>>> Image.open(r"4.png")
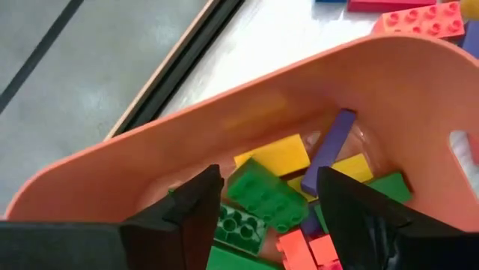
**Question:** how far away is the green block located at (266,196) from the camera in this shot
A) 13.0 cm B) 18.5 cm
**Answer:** B

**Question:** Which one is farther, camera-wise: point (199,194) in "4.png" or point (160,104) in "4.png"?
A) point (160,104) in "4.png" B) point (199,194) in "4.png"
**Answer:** A

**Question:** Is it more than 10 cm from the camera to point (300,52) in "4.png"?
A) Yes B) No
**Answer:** A

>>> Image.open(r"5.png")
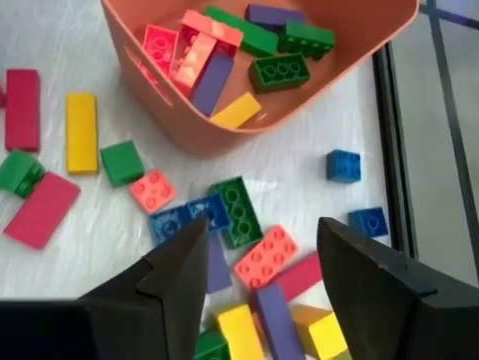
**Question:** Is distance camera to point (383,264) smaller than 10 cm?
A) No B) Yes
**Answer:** B

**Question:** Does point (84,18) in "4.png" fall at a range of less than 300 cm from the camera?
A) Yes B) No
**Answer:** A

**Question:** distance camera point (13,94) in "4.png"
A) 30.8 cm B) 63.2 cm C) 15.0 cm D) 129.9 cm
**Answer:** D

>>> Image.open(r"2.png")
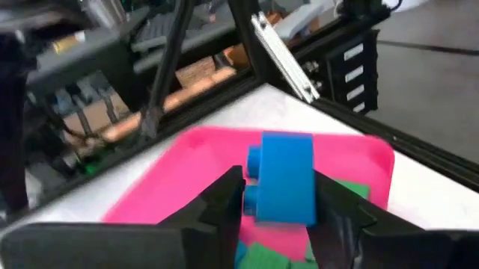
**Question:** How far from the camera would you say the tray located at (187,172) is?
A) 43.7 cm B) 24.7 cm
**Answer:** B

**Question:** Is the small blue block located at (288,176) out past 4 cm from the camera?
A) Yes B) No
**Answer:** A

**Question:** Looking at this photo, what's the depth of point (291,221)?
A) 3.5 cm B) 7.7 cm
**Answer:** B

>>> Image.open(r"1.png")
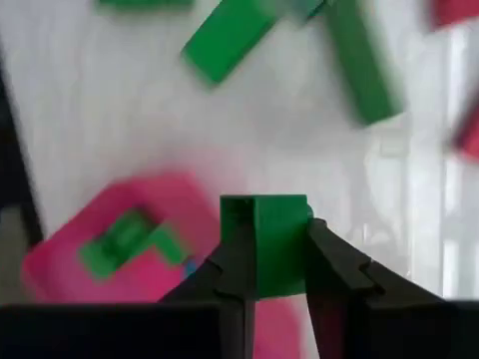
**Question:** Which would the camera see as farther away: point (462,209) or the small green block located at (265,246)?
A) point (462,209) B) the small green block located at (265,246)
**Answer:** A

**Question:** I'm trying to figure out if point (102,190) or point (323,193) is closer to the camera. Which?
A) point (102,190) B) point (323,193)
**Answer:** B

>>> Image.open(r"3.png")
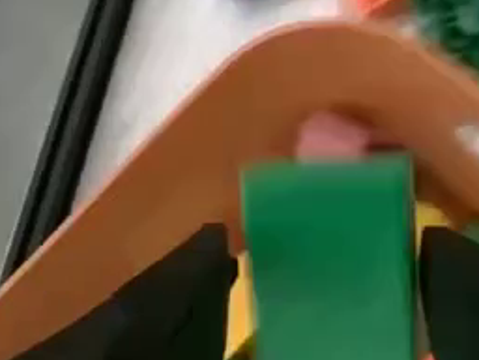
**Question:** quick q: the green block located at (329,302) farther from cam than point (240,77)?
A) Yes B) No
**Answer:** B

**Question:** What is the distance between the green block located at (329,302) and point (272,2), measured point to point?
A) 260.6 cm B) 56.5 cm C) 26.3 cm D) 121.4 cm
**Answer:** C

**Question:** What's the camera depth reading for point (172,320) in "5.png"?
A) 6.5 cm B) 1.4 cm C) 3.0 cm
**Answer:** A

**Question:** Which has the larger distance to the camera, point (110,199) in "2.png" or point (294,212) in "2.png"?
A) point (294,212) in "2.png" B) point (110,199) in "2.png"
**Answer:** B

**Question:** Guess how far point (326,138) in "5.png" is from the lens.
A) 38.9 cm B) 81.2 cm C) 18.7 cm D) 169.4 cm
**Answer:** A

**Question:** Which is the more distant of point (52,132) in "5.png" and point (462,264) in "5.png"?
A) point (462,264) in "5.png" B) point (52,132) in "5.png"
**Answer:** A

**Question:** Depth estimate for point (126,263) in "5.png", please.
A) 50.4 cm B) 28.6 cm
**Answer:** B

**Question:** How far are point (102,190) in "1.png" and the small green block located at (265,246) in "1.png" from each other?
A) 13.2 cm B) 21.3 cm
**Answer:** B

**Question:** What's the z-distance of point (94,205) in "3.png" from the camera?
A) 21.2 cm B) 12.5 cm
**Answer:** A

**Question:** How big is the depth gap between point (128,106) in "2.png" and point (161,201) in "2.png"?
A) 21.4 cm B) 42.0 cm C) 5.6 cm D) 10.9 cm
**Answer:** B

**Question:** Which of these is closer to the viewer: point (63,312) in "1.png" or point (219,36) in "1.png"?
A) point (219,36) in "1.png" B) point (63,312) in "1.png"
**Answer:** B

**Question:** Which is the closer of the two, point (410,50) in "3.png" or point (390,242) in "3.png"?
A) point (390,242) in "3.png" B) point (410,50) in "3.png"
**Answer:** A

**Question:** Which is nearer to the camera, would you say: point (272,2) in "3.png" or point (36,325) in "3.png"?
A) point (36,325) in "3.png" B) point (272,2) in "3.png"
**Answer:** A

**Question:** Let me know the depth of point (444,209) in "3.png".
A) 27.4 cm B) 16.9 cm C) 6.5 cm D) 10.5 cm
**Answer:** A

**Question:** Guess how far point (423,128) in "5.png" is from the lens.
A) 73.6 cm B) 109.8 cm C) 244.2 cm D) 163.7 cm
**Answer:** D

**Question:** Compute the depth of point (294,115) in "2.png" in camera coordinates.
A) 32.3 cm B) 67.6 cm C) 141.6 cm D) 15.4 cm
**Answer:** A

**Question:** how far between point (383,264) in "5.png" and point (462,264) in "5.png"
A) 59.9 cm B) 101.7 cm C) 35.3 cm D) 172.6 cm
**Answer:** D

